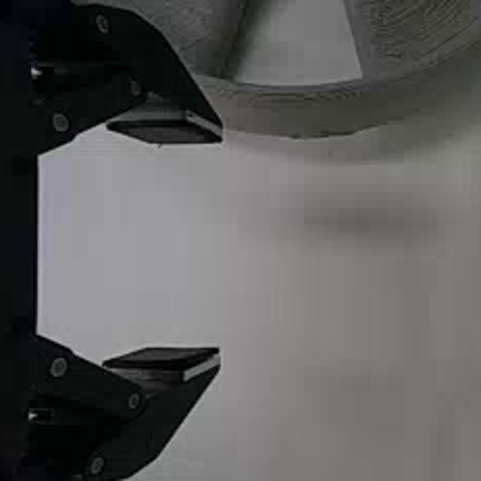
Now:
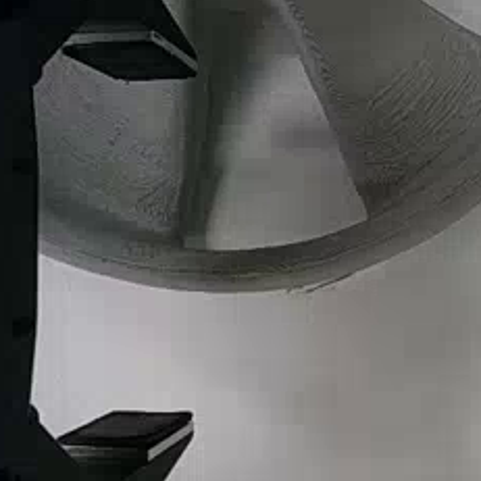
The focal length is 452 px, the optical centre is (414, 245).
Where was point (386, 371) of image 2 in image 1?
[366, 236]
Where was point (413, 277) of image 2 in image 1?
[400, 159]
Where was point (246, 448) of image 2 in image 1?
[236, 286]
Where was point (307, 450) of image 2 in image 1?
[288, 295]
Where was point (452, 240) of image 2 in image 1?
[438, 133]
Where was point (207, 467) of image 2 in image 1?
[199, 298]
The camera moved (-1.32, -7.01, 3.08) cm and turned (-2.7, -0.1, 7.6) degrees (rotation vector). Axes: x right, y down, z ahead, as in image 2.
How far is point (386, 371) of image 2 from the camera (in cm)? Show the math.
Match in image 1: (366, 236)
Lens distortion: small
Corrected for the turn = (366, 236) rotated by (2.7, 0.1, -7.6) degrees = (365, 221)
Parallax in y = 221 − 371 = -150 px
Pixels from centre = 221 − 245 = -24 px
Depth = (focal length × move down − pixels from centre × move ahead) ÷ parallax = (452 × (-7.01) − (-24) × 3.08) ÷ (-150) = (-3168.52 − (-73.92)) ÷ (-150) = -3094.6 ÷ (-150) = 20.6 cm
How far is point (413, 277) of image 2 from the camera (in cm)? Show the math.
Match in image 1: (400, 159)
Lens distortion: small
Corrected for the turn = (400, 159) rotated by (2.7, 0.1, -7.6) degrees = (388, 139)
Parallax in y = 139 − 277 = -138 px
Pixels from centre = 139 − 245 = -106 px
Depth = (focal length × move down − pixels from centre × move ahead) ÷ parallax = (452 × (-7.01) − (-106) × 3.08) ÷ (-138) = (-3168.52 − (-326.48)) ÷ (-138) = -2842.04 ÷ (-138) = 20.6 cm
